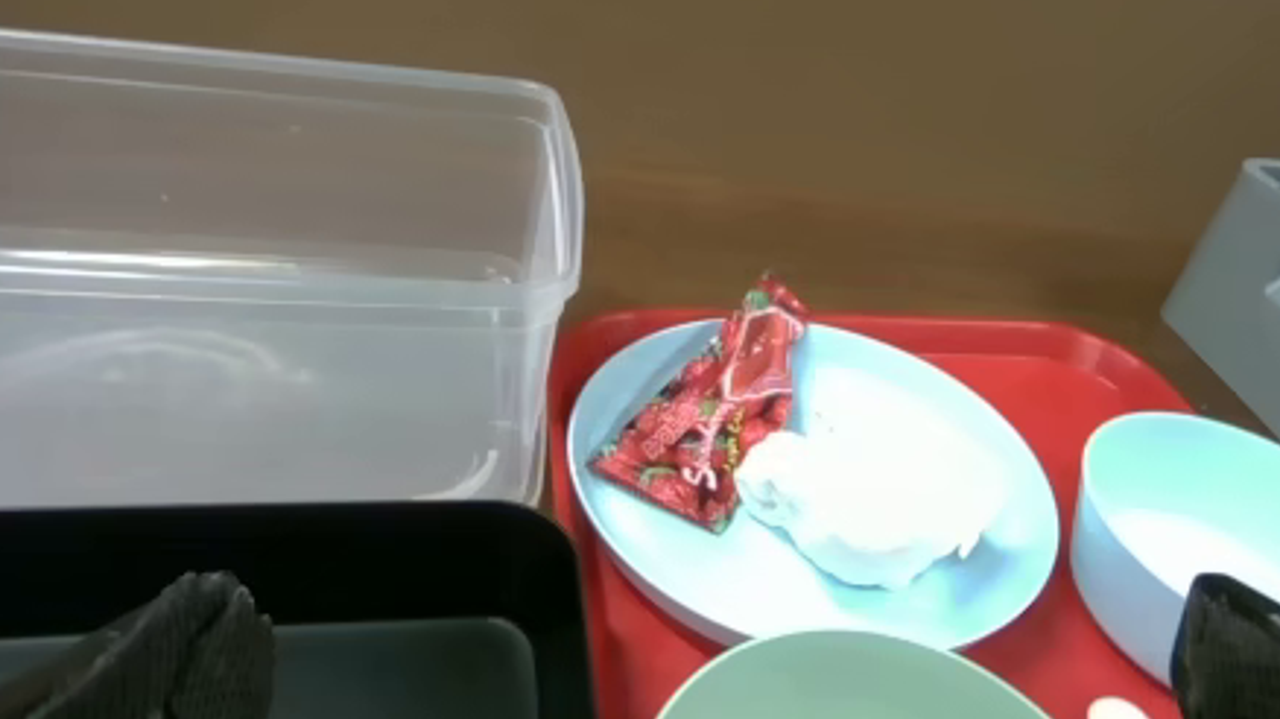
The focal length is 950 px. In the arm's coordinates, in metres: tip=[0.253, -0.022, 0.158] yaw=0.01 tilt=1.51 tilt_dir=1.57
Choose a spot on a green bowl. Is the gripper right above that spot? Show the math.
Green bowl: pixel (843, 711)
Going straight down, the gripper lands: below the picture
Error right in the picture: about 0.058 m
Error up in the picture: about 0.100 m
Picture right, in the arm's axes = (cos(yaw), sin(yaw)) = (cos(0.01), sin(0.01)) = (1.000, 0.010)
Picture up, in the arm's axes = (-sin(yaw), cos(yaw)) = (-0.010, 1.000)
Move = error right * picture right + error up * picture up = 0.058 * (1.000, 0.010) + 0.100 * (-0.010, 1.000) = (0.057, 0.101) m
Goal = tip + move = (0.253, -0.022) + (0.057, 0.101) = (0.310, 0.079) m
Distance to move = sqrt(0.057^2 + 0.101^2) = 0.116 m
Lined up (within 0.02 m)? 0.116 >= 0.02, so no
